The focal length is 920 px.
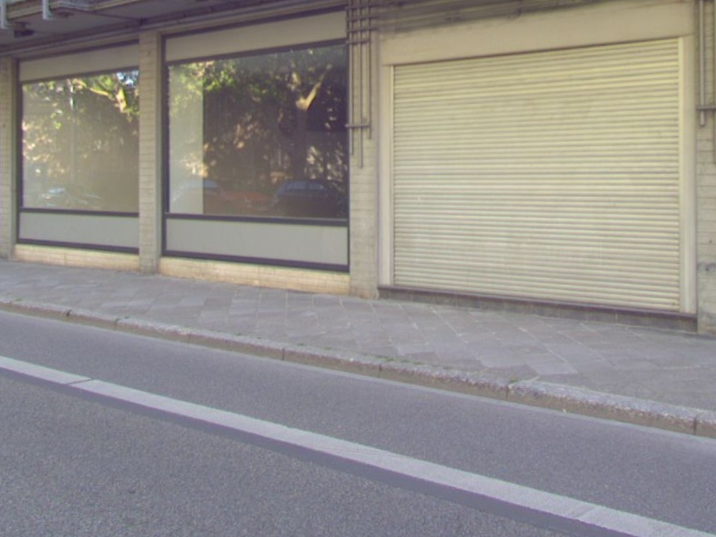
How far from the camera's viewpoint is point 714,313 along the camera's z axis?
8.10 metres

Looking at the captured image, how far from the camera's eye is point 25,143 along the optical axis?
617 inches

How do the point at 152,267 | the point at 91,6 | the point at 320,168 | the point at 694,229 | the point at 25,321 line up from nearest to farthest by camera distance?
the point at 694,229 → the point at 25,321 → the point at 91,6 → the point at 152,267 → the point at 320,168

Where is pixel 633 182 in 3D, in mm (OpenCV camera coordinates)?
(2544, -773, 8580)

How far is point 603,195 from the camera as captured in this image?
876 centimetres

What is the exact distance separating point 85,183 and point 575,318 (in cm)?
1054

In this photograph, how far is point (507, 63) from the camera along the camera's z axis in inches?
366

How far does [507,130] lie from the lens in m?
9.39

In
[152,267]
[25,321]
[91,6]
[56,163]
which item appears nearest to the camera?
[25,321]

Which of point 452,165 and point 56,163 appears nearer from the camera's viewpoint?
point 452,165

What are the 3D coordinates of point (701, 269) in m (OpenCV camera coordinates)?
(2.99, 0.00, 8.20)

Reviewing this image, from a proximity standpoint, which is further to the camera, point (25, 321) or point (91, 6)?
point (91, 6)

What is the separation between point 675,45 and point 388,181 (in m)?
3.45

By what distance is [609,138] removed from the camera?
867 cm

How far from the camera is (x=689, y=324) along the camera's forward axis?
27.3ft

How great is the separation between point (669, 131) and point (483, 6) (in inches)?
90.4

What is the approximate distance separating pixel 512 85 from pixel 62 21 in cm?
643

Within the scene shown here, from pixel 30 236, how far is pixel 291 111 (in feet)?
23.6

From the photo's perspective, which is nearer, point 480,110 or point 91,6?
point 480,110

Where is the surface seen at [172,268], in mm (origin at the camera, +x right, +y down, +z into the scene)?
(-2582, -7, 12922)

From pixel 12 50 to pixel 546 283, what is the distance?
1048 centimetres

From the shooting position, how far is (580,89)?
8840 mm

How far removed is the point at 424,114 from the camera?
10017 mm
